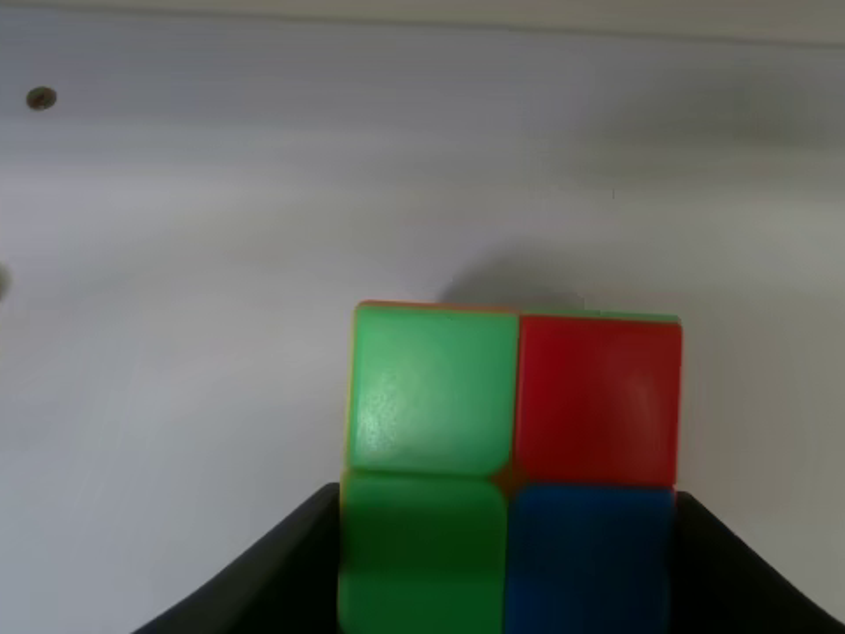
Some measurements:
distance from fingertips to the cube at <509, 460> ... 2 centimetres
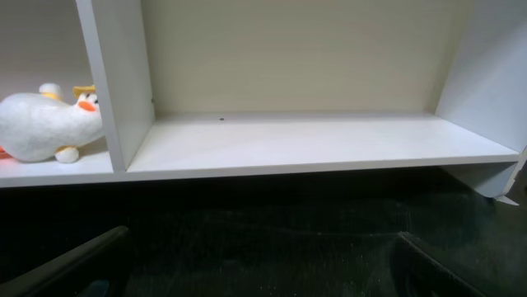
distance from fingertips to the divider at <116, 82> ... 26 centimetres
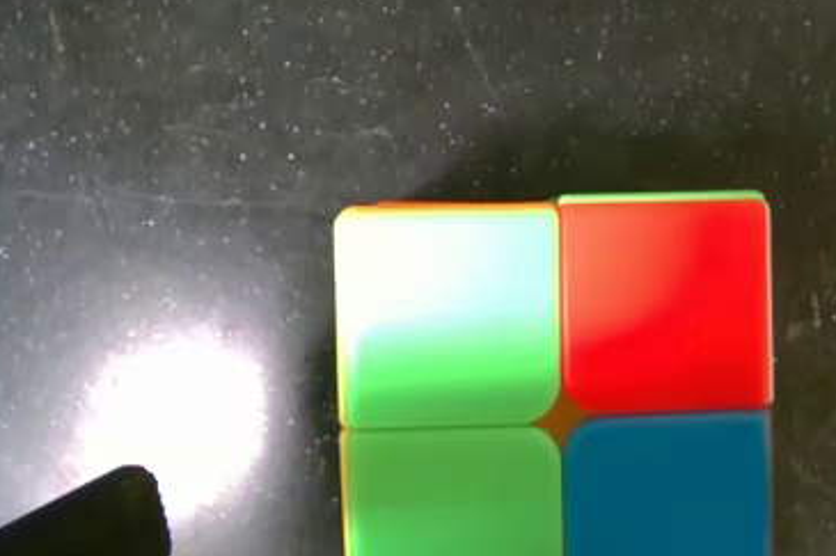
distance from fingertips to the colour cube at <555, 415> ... 2 centimetres
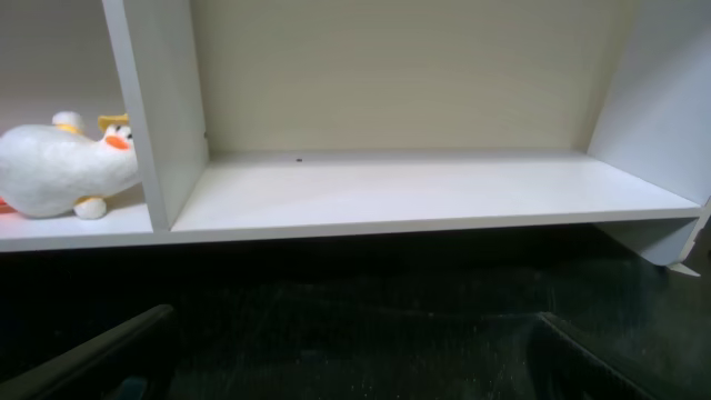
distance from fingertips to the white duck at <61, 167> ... 30 centimetres
